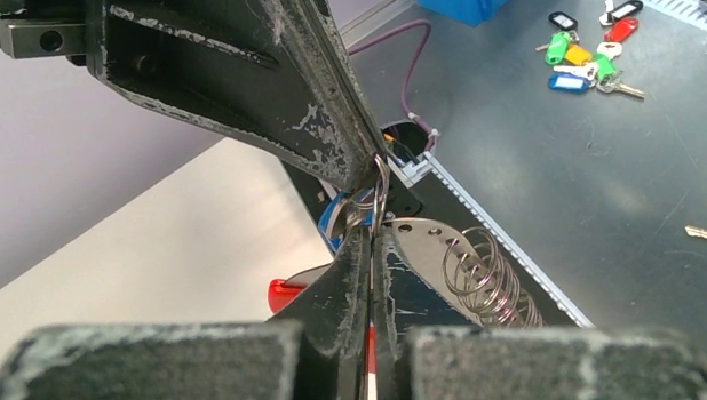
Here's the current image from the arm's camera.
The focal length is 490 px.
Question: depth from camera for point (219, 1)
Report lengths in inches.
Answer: 5.0 in

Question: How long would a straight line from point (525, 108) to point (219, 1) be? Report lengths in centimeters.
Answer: 50.8 cm

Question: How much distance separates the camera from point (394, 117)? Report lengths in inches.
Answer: 25.6 in

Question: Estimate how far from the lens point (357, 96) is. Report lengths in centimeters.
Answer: 12.6 cm

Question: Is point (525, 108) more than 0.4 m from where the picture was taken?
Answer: Yes

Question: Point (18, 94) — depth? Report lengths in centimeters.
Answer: 68.5 cm

